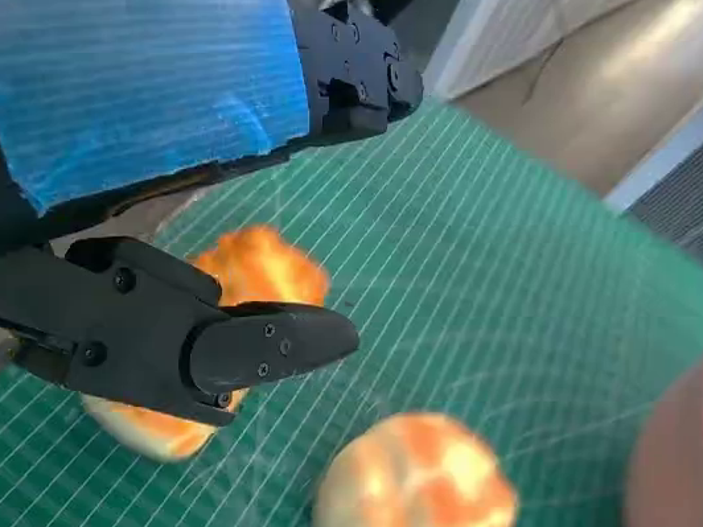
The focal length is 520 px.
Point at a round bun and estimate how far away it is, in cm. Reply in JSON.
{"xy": [416, 503], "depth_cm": 18.9}
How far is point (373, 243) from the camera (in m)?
0.313
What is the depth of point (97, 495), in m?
0.197
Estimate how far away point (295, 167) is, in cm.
32.7
